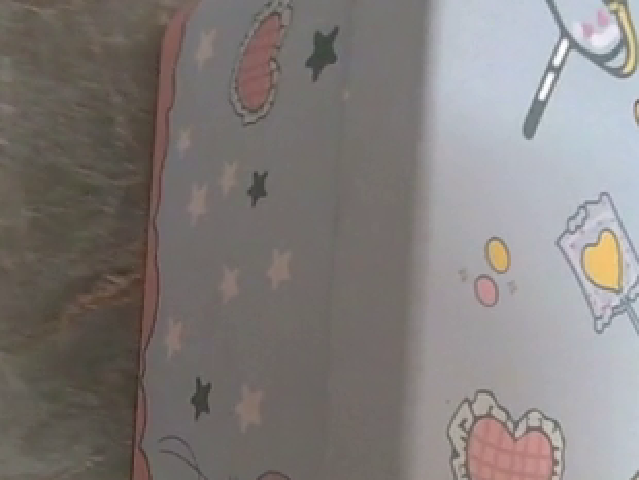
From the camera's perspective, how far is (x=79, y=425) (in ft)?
0.45

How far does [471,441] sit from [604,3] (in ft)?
0.18

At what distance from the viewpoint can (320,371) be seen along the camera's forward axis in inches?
3.86

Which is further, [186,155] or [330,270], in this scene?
[186,155]

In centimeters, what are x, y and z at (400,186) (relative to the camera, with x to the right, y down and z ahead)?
(0.8, -0.5, 9.0)

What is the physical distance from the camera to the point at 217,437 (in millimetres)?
115

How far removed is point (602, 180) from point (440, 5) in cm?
3.0

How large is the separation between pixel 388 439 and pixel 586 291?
0.104ft

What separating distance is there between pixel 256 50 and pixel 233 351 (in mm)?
44

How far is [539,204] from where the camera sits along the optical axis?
0.317ft

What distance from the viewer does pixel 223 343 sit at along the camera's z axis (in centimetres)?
11.8

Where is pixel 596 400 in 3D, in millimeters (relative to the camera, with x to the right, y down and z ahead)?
(32, 19, 100)

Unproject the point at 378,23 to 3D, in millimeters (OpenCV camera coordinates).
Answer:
(6, -24, 97)

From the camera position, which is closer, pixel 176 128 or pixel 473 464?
pixel 473 464

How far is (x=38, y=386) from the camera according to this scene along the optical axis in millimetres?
134

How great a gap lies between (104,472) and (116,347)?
0.075ft

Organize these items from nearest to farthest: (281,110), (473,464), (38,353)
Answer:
(473,464) → (281,110) → (38,353)

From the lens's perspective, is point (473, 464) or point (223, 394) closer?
point (473, 464)

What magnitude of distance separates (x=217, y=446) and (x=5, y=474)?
42mm

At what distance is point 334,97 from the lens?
0.10 m

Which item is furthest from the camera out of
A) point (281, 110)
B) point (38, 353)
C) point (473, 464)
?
point (38, 353)

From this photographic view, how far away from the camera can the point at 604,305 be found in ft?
0.34

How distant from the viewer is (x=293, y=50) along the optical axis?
113 mm
